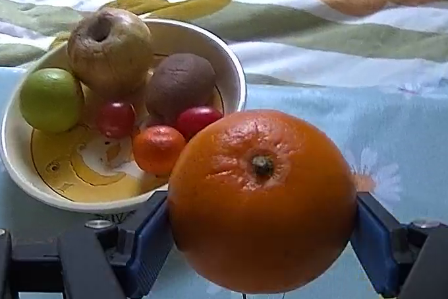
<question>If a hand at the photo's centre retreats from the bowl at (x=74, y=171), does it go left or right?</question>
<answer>right</answer>
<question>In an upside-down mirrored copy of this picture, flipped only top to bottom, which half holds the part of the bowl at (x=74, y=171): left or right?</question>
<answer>left</answer>
